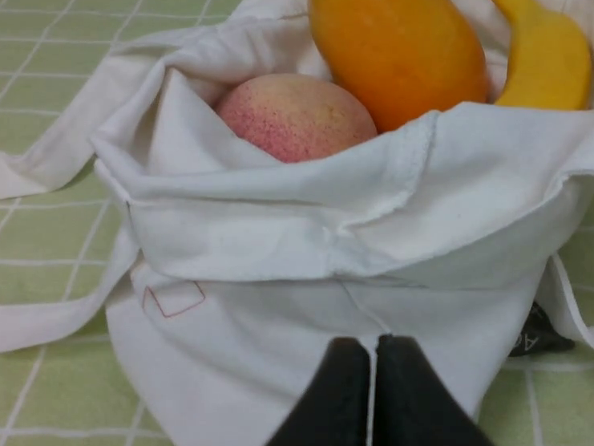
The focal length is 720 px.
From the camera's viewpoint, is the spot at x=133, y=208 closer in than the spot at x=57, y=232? yes
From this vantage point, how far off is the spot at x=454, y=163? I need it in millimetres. about 228 millimeters
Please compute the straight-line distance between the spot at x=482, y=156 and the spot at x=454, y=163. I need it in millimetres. about 10 millimeters
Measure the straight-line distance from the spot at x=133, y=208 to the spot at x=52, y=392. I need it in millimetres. about 101 millimeters
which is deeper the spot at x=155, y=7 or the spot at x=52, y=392 the spot at x=155, y=7
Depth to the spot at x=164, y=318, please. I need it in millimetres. about 244 millimeters
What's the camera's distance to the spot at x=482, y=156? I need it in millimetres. about 231 millimeters
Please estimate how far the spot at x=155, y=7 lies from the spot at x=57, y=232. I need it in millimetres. about 227 millimeters
